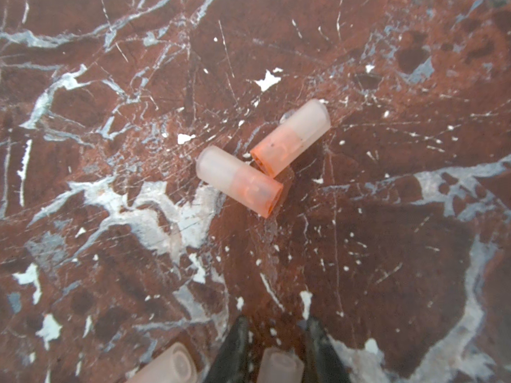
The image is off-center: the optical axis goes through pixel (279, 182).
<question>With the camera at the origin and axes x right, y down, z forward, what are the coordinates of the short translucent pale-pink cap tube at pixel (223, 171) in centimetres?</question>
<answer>(-2.1, -0.7, 10.2)</answer>
